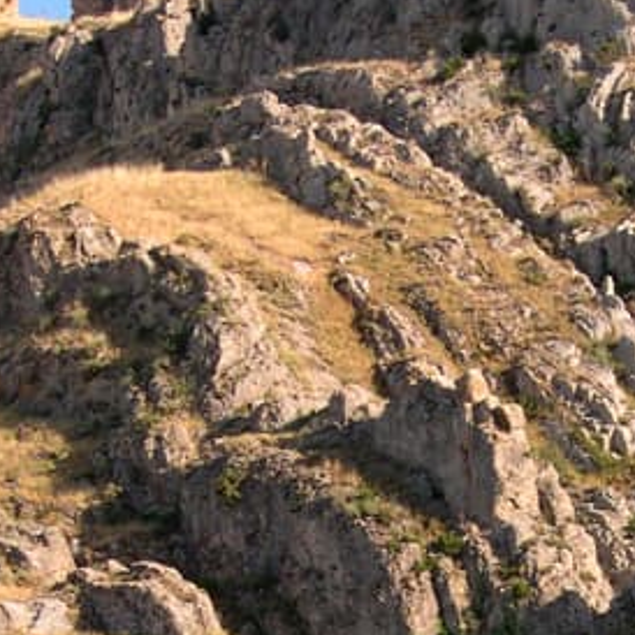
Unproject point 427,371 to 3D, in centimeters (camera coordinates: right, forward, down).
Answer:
(221, 4603, 109)

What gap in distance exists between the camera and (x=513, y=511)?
43.3m

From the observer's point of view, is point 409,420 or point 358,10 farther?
point 358,10

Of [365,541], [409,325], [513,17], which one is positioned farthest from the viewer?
[513,17]

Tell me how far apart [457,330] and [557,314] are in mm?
2409

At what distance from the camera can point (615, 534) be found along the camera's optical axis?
44.5 metres

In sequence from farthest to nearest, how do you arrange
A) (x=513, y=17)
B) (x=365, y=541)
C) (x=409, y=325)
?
(x=513, y=17), (x=409, y=325), (x=365, y=541)

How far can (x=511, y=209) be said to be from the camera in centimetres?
5662

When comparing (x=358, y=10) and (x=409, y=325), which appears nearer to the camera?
(x=409, y=325)

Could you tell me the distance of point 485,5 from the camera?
212 feet

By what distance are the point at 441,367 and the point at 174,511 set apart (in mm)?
6498

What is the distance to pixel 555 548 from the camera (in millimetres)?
42995

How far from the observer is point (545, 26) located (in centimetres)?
6249

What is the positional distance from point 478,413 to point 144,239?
1253 centimetres

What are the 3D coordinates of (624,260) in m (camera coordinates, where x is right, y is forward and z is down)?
(7.28, 54.06, -1.35)

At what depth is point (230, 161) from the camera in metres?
60.2

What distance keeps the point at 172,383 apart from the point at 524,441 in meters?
8.36

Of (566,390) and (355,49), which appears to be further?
(355,49)

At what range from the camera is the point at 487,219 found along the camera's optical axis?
183 ft

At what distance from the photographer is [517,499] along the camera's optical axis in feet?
143

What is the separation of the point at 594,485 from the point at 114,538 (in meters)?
9.64

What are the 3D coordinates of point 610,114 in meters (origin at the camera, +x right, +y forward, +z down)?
(7.52, 58.65, -5.21)

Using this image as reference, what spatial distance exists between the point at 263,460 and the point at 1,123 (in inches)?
1433
